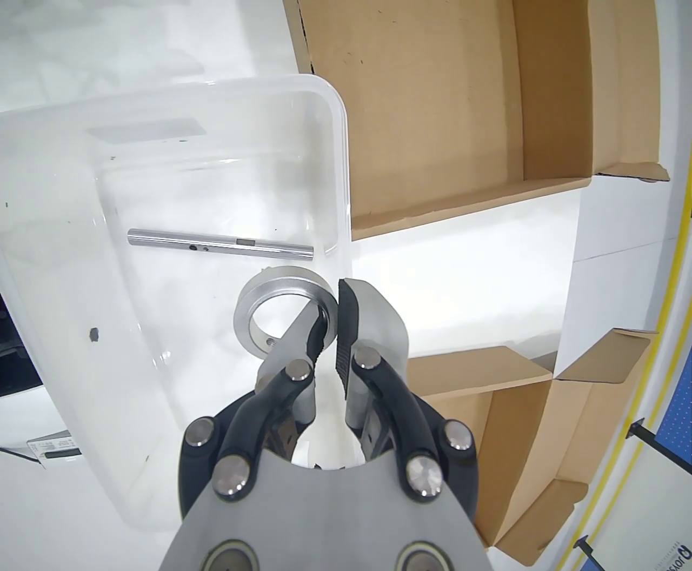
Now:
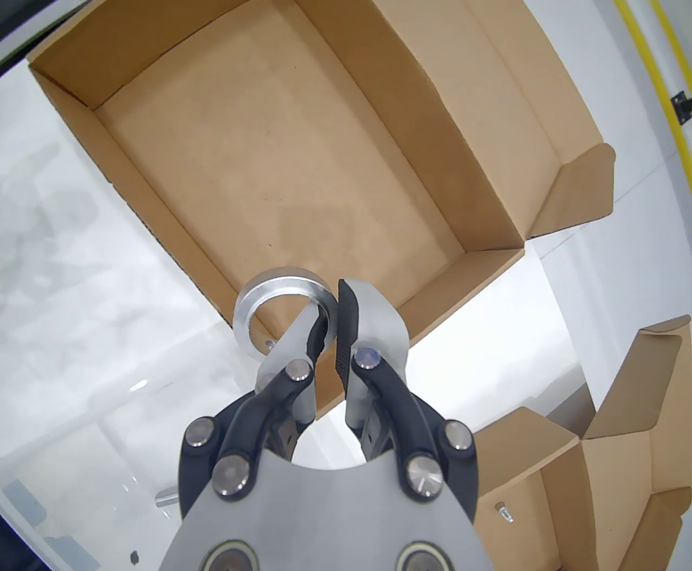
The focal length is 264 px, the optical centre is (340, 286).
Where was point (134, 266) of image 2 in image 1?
[209, 29]
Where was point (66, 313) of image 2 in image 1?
[113, 48]
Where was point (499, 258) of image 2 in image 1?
[568, 184]
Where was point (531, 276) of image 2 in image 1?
[564, 233]
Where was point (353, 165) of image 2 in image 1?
[469, 40]
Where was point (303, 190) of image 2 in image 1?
[413, 38]
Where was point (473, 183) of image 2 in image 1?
[578, 103]
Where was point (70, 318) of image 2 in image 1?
[115, 54]
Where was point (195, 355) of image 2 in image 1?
[238, 156]
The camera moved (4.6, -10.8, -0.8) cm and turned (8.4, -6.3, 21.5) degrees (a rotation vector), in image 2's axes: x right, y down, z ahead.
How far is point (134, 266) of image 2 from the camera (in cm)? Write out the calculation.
Same point in image 1: (209, 29)
Lens distortion: too large to triangulate
Depth: about 23.8 cm
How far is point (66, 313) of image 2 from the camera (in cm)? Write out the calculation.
Same point in image 1: (113, 48)
Lens distortion: too large to triangulate
Depth: about 23.3 cm
